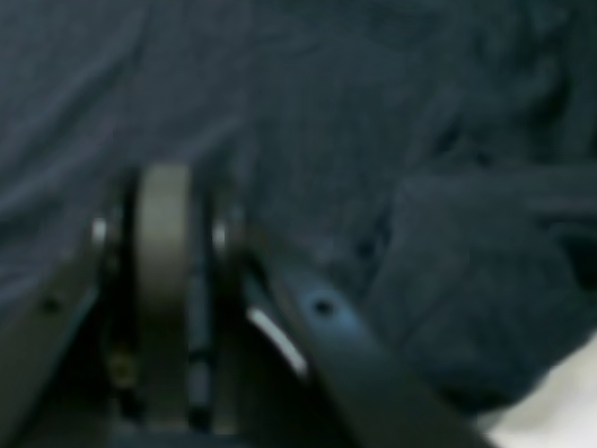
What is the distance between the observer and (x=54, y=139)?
0.21m

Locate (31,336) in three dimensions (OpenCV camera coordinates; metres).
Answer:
(-0.033, 0.014, 0.072)

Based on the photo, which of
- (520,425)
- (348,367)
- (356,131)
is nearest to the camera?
(348,367)

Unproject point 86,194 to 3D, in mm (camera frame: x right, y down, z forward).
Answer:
(-72, -10, 202)

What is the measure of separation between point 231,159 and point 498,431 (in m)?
0.12

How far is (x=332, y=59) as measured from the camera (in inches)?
9.55

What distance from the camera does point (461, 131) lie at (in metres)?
0.23

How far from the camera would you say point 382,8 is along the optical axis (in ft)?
0.84

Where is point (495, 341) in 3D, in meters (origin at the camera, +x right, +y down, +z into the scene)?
(0.055, 0.034, 0.188)

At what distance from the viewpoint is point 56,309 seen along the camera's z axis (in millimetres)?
78

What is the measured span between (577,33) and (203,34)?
0.459ft

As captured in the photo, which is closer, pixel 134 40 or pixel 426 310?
pixel 426 310

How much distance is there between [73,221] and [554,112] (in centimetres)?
17.2

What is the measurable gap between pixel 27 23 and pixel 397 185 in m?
0.16

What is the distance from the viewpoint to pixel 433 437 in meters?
0.06

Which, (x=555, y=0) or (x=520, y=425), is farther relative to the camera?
(x=555, y=0)

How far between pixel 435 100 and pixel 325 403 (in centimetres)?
18.6

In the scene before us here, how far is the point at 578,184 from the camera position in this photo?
223mm

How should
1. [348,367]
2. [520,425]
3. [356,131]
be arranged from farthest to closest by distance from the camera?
1. [356,131]
2. [520,425]
3. [348,367]

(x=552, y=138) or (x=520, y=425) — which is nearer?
(x=520, y=425)

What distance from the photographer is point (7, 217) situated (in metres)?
0.19

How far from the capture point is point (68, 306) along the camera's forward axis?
7.8cm
